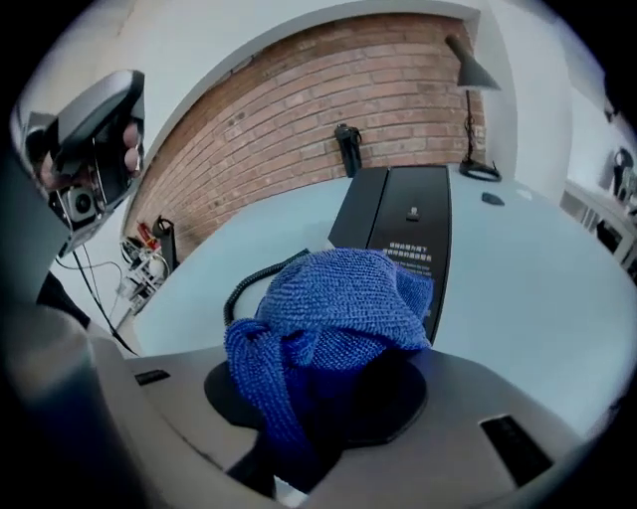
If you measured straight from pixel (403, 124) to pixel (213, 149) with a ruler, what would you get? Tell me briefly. The distance is about 96.0 cm.
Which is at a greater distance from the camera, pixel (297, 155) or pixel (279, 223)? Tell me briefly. The farther one is pixel (297, 155).
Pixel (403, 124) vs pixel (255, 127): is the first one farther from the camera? no
